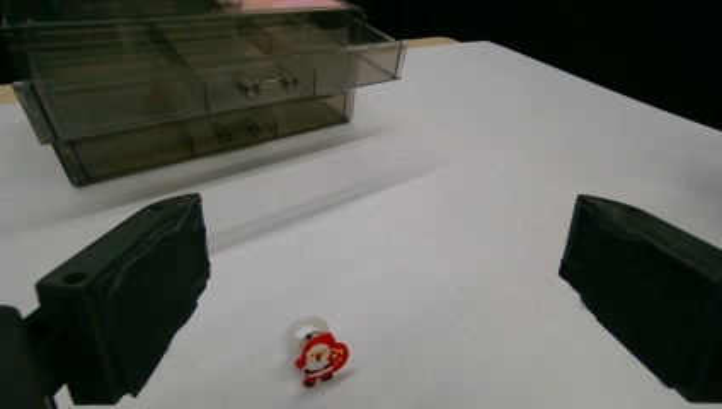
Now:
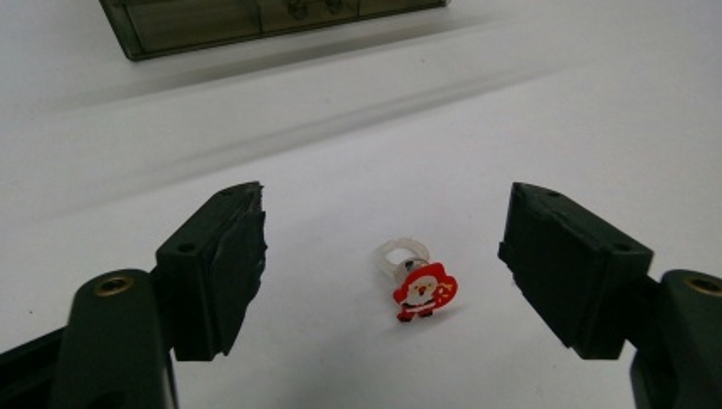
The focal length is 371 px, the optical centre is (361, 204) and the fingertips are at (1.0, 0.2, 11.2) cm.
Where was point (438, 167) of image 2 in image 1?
[339, 256]
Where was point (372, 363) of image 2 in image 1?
out of view
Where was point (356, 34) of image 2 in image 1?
[274, 150]
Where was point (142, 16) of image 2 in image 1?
[88, 148]
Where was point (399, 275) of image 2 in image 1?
[302, 346]
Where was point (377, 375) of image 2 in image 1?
out of view
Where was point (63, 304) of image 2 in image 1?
out of view
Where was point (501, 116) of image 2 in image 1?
[393, 209]
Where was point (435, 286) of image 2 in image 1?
[329, 352]
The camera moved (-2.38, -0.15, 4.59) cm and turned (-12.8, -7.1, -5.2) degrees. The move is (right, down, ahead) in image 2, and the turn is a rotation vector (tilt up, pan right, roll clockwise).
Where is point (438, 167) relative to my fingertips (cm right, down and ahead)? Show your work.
Match in image 1: (339, 256)
Lens distortion: small
With the camera's turn undone = (339, 256) rotated by (12.8, 7.1, 5.2) degrees = (384, 173)
Shift in x = 384 - 438 = -54 px
Pixels from centre = 384 - 361 = 23 px
Depth = (focal length * move right - pixels from centre * move ahead) / shift = (371 * (-2.38) - 23 * 4.59) / (-54) = (-882.98 - 105.57) / (-54) = -988.55 / (-54) = 18.3 cm
Right of the camera = (x - centre x) * depth / focal length = (438 - 361) * 18.3 / 371 = 3.8 cm
Down from the camera = (y - centre y) * depth / focal length = (167 - 204) * 18.3 / 371 = -1.8 cm
From the fingertips = (right, down, depth) - fingertips = (3.8, -1.8, 18.3) - (1.0, 0.2, 11.2) = (2.8, -2.0, 7.1) cm
Between the fingers? no
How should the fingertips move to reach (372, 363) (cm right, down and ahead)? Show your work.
Match in image 1: out of view, so can't triangulate
Depth: about 12.9 cm
Right of the camera = (x - centre x) * depth / focal length = (372 - 361) * 12.9 / 371 = 0.4 cm
Down from the camera = (y - centre y) * depth / focal length = (363 - 204) * 12.9 / 371 = 5.5 cm
From the fingertips = (right, down, depth) - fingertips = (0.4, 5.5, 12.9) - (1.0, 0.2, 11.2) = (-0.6, 5.3, 1.7) cm
Between the fingers? no
